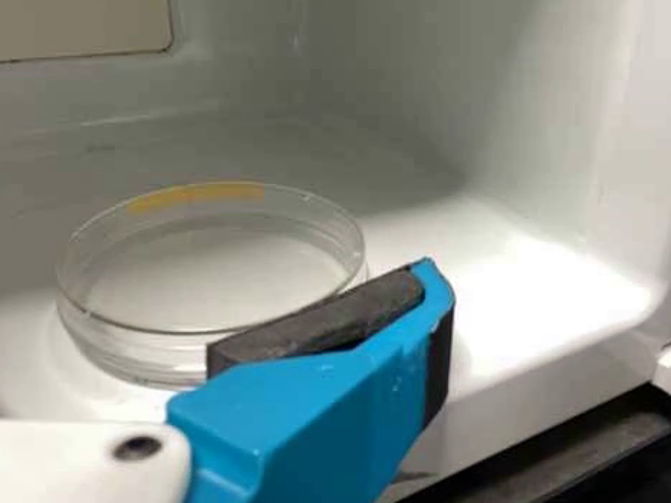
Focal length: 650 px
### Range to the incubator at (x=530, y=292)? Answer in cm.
Approximately 22.8cm

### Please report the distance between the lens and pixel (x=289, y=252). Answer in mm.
Approximately 240mm

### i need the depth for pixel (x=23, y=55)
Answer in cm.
Approximately 35.8cm

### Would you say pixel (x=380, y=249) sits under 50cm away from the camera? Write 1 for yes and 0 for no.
1

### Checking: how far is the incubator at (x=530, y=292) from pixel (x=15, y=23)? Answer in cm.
Approximately 30.3cm

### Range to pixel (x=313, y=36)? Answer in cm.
Approximately 41.1cm

